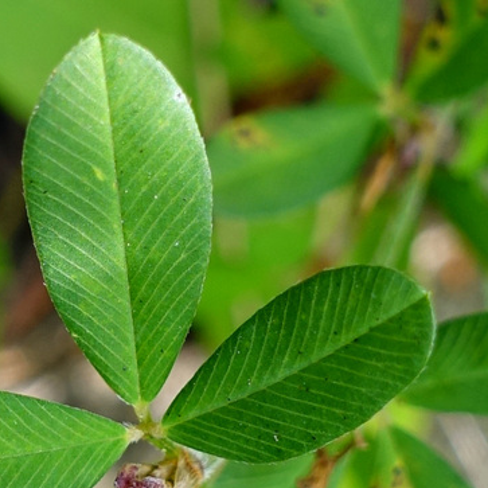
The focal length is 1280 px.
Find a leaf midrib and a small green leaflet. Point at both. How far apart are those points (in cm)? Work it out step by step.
Leaf midrib: at (121, 221), depth: about 5.3 cm
Small green leaflet: at (120, 209), depth: about 5.3 cm
Offset across the image: about 0.1 cm
Depth offset = 5.3 - 5.3 = 0.0 cm
Total distance = sqrt(offset across the image^2 + depth offset^2) = sqrt(0.1^2 + 0.0^2) = 0.1 cm
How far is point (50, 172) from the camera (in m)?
0.052
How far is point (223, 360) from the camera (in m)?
0.052
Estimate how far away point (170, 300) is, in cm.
5.3
